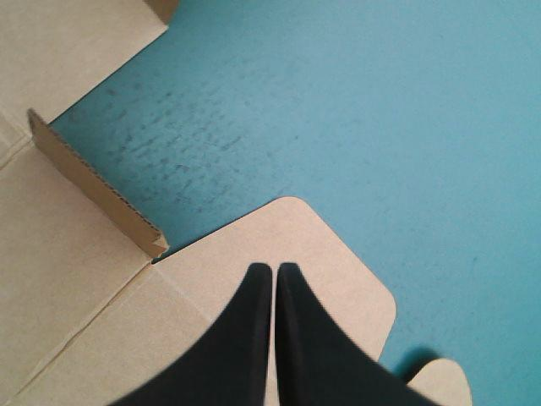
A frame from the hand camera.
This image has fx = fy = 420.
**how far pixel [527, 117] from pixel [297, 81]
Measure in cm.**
about 19.2 cm

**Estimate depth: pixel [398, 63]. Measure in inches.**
about 12.1 in

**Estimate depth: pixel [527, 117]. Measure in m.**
about 0.333 m

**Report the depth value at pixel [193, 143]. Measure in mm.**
about 266 mm

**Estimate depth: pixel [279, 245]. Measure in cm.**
about 28.3 cm

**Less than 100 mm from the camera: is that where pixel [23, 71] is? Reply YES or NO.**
NO

